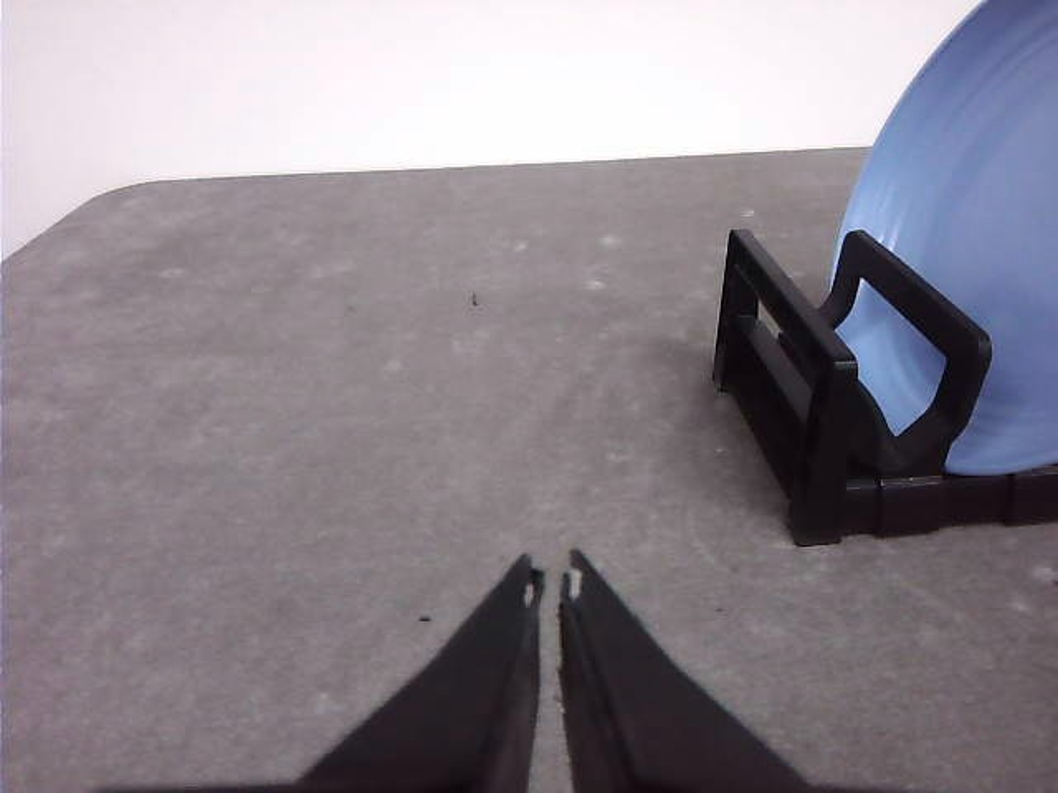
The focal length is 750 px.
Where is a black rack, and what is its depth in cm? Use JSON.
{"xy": [853, 478], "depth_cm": 27.8}
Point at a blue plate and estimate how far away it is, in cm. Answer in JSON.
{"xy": [956, 189], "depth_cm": 33.9}
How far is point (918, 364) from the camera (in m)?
0.326
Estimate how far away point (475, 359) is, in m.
0.406
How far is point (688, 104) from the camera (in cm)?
67.4
